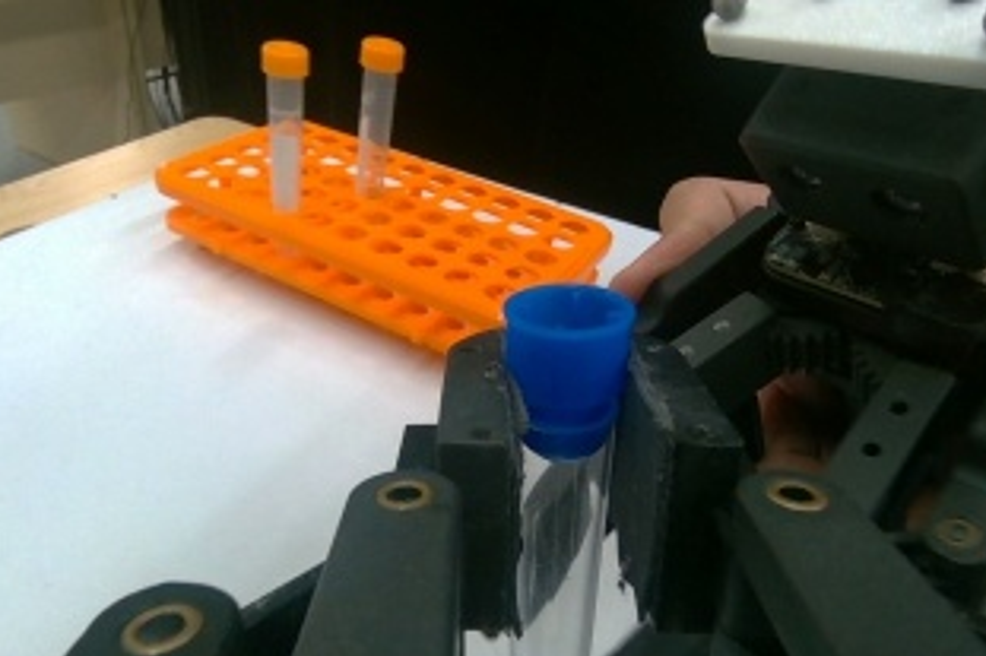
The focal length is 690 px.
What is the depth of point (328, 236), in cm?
35.3
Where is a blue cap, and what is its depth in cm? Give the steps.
Position in the image: (550, 353)
Opposite edges: (512, 372), (626, 372)
Size in the image = 626 - 512 = 114 px
True size ~ 1.6 cm
Depth = focal length * true size / size in the image = 690 * 1.6 / 114 = 9.7 cm
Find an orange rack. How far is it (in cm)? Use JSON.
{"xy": [416, 255], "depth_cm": 34.9}
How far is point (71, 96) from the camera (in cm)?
152.6
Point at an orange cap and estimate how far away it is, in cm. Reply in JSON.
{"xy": [382, 52], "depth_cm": 33.8}
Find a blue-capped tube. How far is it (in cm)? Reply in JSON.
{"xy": [550, 308], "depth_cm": 10.7}
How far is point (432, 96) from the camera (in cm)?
119.4
